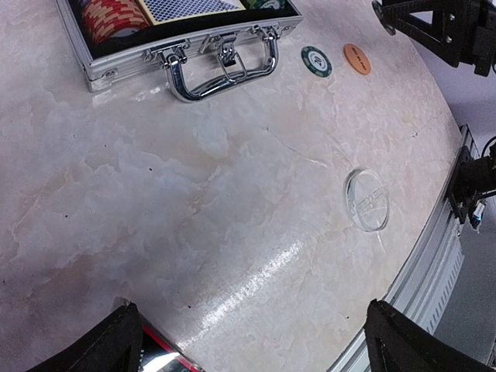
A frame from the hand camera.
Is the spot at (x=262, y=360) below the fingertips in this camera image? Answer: yes
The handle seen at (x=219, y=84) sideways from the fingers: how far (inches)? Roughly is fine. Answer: left by 1 in
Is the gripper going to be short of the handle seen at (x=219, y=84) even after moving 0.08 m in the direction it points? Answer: yes
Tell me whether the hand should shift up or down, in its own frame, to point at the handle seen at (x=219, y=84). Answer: up
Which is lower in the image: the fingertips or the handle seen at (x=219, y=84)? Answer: the fingertips
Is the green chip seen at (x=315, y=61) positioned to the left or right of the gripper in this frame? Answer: right
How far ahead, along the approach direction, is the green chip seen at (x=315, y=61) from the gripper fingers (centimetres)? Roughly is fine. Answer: 24 cm
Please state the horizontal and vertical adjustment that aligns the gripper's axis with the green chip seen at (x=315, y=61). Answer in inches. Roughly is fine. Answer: right by 3 in, up by 4 in
